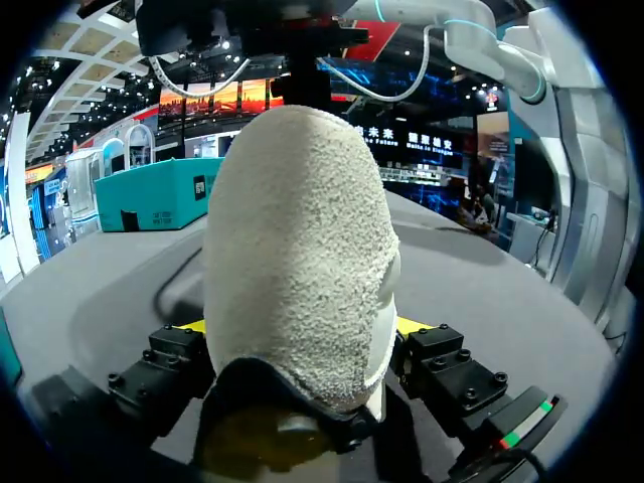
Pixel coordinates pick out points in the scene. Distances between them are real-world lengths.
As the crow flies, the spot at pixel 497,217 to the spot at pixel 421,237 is 3.311 m.
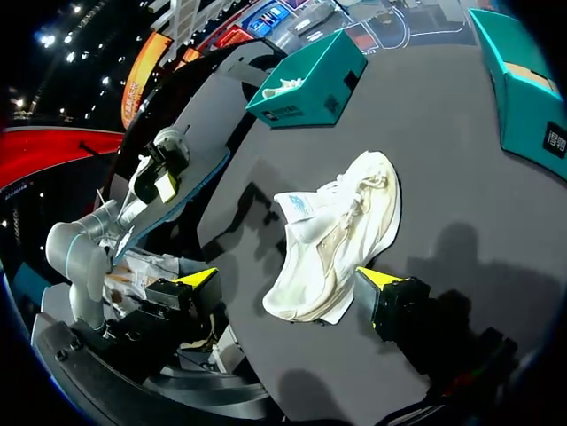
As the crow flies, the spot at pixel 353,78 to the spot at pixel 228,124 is 2.341 m.
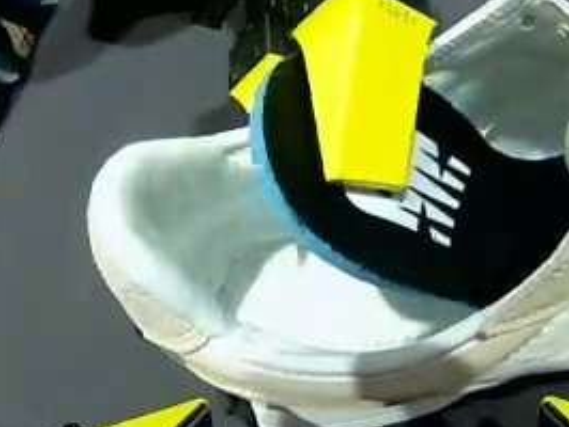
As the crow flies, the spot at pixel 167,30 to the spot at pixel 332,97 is 0.281 m.
